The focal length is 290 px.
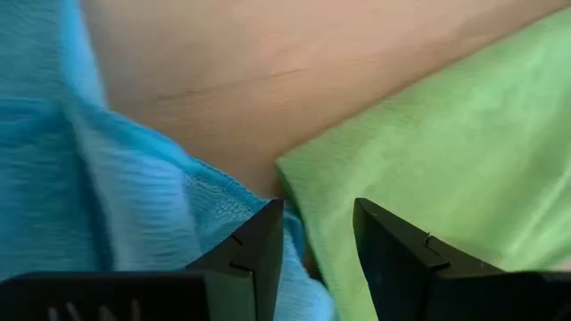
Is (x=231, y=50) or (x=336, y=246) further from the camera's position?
(x=336, y=246)

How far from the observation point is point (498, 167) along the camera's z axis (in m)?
0.174

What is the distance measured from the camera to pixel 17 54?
0.081m

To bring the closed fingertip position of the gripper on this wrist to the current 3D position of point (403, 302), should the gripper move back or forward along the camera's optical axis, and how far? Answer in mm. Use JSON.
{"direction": "back", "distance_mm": 44}

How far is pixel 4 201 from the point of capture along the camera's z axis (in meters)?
0.086

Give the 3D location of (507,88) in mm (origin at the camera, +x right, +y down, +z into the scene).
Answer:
(119, -41, 155)

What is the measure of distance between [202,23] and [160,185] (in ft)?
0.188

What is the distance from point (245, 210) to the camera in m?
0.110

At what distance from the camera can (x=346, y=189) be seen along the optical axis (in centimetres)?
13.1

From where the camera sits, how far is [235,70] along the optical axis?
10.8 centimetres

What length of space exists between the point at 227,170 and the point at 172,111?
31mm

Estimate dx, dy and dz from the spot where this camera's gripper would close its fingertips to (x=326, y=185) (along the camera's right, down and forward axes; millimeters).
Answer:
(7, -10, 17)

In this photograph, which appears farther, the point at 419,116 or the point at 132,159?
the point at 419,116

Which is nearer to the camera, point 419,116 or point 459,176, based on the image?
point 419,116

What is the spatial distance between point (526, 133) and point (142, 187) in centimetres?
21.2

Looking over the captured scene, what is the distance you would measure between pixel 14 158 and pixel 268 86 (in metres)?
0.084

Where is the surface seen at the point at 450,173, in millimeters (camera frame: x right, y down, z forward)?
(90, 5, 160)

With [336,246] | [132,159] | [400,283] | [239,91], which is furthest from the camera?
[336,246]

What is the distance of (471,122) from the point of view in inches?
6.03

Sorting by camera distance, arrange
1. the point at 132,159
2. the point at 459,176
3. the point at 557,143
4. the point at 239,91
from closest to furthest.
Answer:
the point at 132,159
the point at 239,91
the point at 459,176
the point at 557,143

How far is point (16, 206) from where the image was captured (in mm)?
87

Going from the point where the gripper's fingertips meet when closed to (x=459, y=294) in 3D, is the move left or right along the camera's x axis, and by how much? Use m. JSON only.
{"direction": "right", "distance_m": 0.019}

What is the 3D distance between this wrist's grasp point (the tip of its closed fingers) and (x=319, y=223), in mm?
20

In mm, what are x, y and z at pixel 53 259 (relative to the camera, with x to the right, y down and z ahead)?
(-75, 31, 92)

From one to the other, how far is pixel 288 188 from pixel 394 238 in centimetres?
5.9

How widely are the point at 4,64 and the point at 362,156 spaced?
127mm

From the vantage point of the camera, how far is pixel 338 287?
0.142 metres
